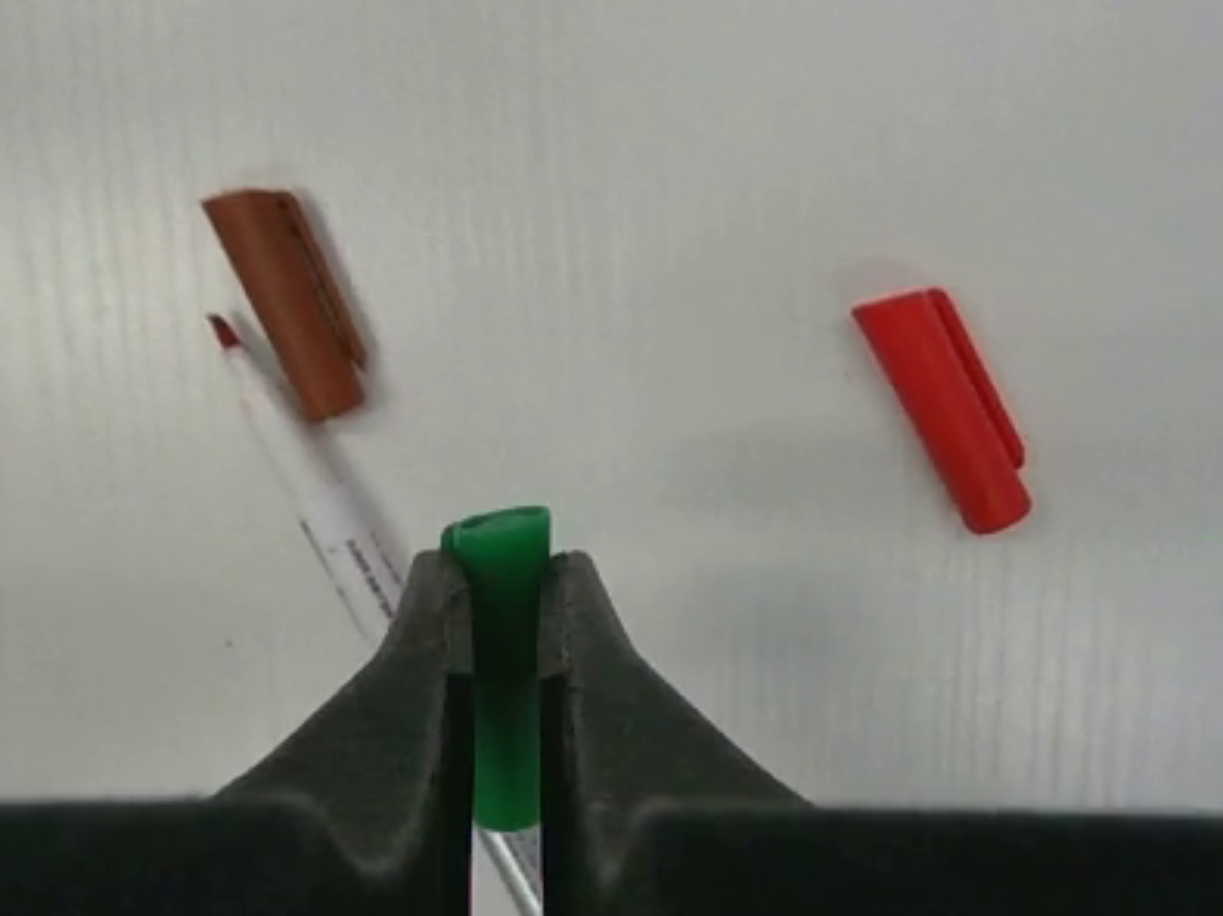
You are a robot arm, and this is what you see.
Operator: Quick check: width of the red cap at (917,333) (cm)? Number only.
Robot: 1.3
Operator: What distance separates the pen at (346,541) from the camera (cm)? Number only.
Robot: 21.0
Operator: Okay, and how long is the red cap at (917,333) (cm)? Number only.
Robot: 3.9
